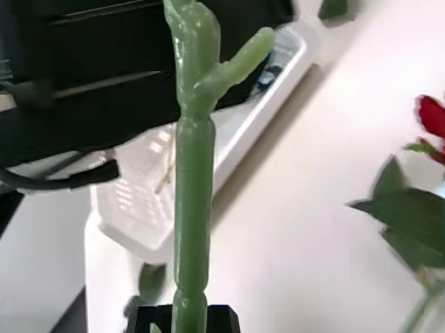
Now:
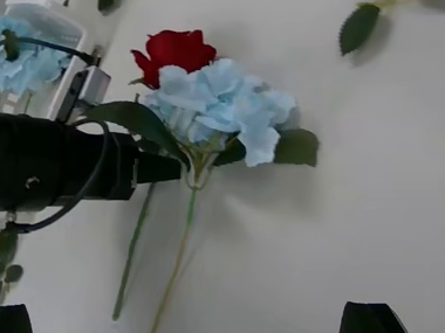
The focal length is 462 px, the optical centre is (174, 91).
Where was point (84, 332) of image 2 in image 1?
out of view
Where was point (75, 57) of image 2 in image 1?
[284, 76]
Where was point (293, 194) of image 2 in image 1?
out of view
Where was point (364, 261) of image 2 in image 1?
out of view
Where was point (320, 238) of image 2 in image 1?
out of view
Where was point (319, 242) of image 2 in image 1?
out of view
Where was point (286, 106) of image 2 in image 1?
out of view
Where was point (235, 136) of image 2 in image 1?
out of view
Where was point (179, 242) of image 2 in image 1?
out of view
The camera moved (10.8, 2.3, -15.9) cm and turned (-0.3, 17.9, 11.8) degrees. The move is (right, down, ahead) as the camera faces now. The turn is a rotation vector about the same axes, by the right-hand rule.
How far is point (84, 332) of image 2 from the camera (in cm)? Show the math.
Match in image 1: out of view, so can't triangulate
Estimated depth ≈ 50.6 cm
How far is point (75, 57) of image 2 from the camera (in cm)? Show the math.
Match in image 1: (284, 76)
Lens distortion: small
Corrected for the turn = (284, 76) rotated by (0.3, -17.9, -11.8) degrees = (133, 67)
Disparity in x = 133 - 75 = 58 px
Pixels from centre = 133 - 174 = -41 px
Depth = (focal length · move right - pixels from centre · move ahead) / disparity = (462 · 10.8 - (-41) · (-15.9)) / 58 = (4989.6 - 651.9) / 58 = 4337.7 / 58 = 74.8 cm
